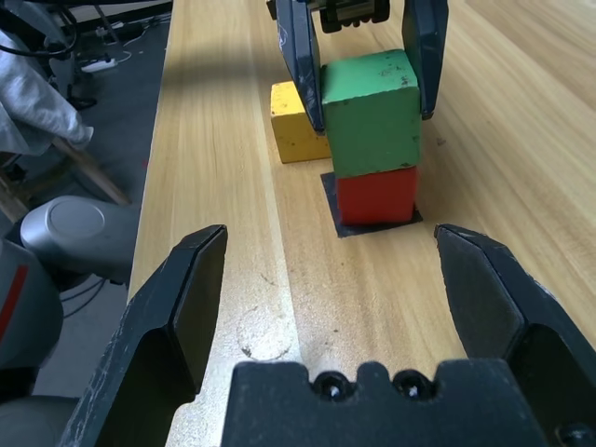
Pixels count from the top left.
distance from camera to the yellow block at (x=296, y=125)?
=> 9.1 in.
what is the distance from camera to point (x=117, y=121) minus the distance to the red block at (x=378, y=195)
=> 65.0 in.
does point (x=343, y=184) sit closer to the lens than point (x=527, y=63) does
Yes or no?
=> Yes.
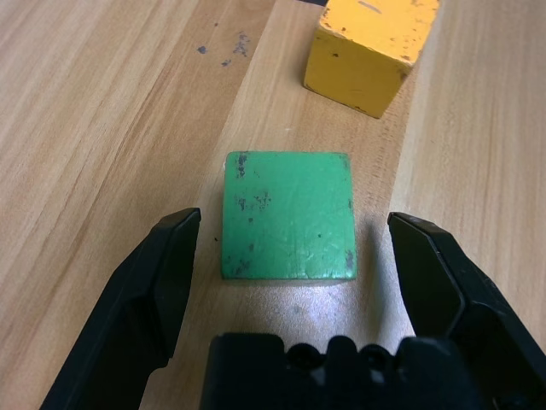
distance from camera to point (x=265, y=296)?
=> 5.1 in.
what is the distance from camera to point (x=467, y=32) minus the distance to point (x=37, y=306)
=> 1.9 in.
does the green block at (x=288, y=215) sit closer to the lens than point (x=354, y=32) does
Yes or no?
=> Yes.
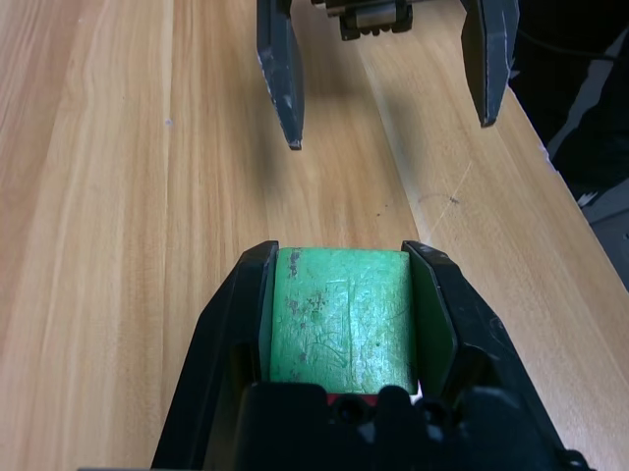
distance from camera to the green block at (x=343, y=319)?
=> 4.0 in.
what is the distance from camera to point (x=11, y=251) minus the distance to point (x=371, y=15)
=> 1.3 in.
does point (x=198, y=386) sit closer to the lens than point (x=145, y=449) does
Yes or no?
=> Yes.
